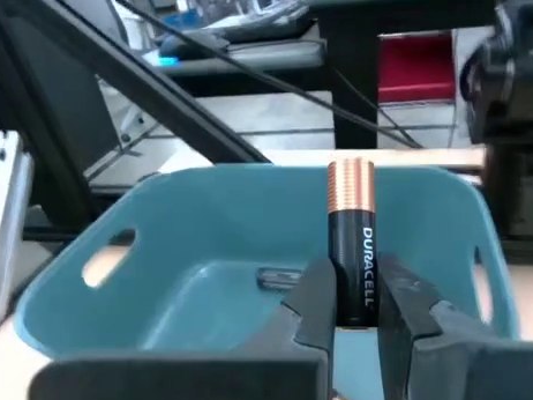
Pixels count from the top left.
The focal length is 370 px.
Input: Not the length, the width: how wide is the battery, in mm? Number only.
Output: 13
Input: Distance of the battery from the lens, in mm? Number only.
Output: 100
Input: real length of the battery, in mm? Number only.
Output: 49
